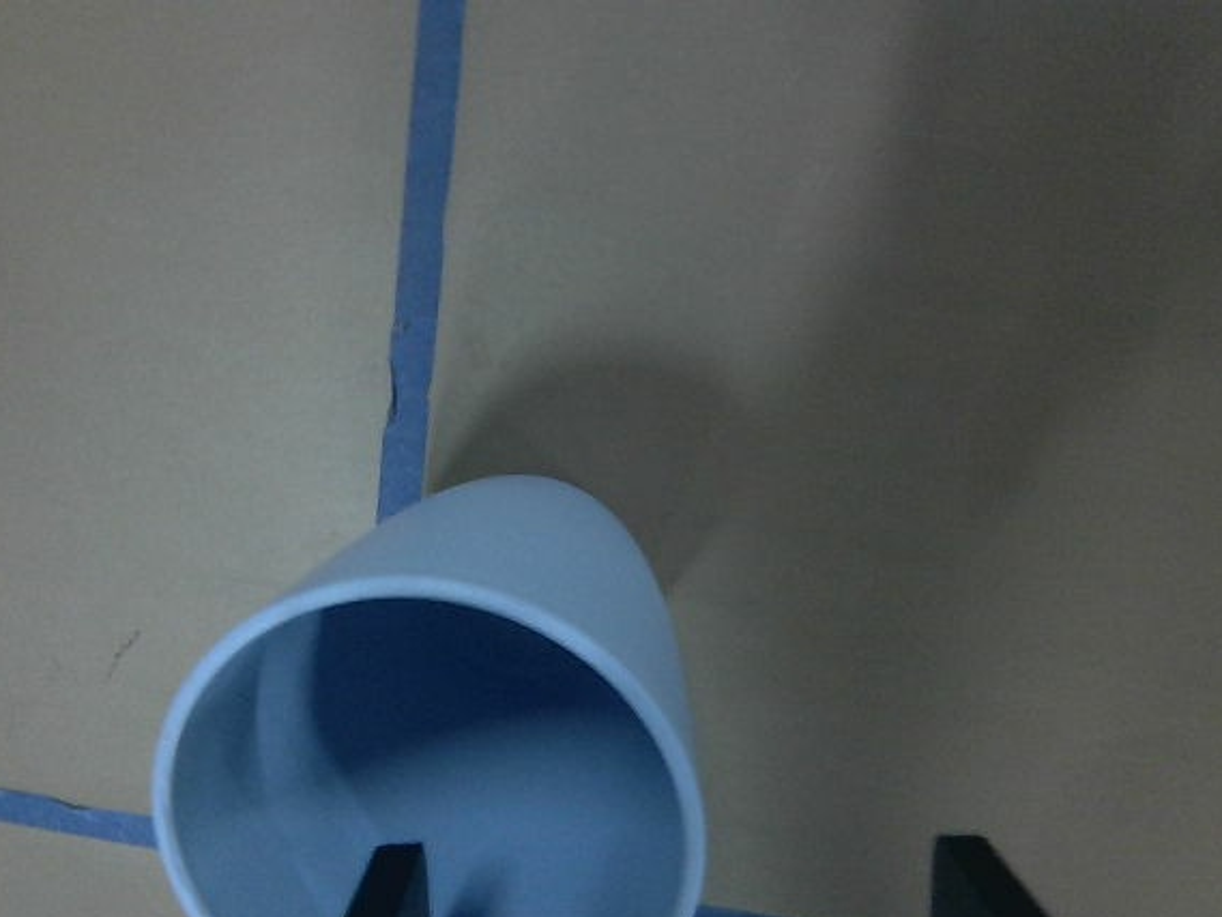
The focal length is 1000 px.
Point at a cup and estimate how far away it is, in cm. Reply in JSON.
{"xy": [531, 583], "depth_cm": 14.5}
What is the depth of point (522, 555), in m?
0.157
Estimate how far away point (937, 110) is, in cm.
20.4
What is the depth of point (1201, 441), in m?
0.219
